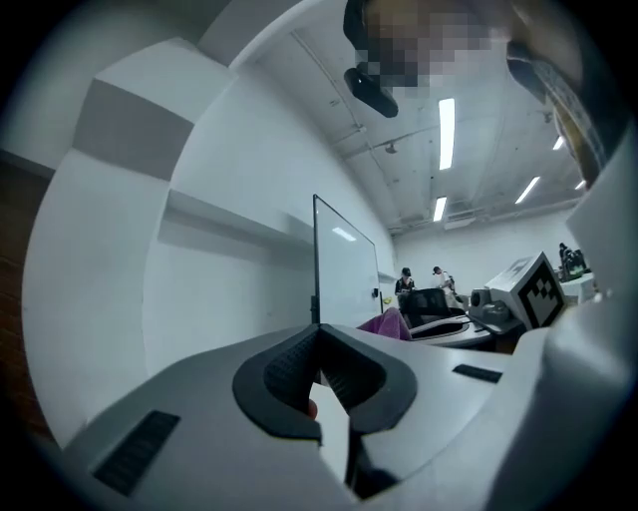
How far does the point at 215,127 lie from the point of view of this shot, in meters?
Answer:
0.525
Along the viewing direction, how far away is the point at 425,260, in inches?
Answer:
154.9
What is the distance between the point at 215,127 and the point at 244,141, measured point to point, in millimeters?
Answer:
177
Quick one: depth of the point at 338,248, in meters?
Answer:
0.963
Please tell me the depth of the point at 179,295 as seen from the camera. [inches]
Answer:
18.0
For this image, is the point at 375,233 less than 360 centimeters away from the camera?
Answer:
Yes
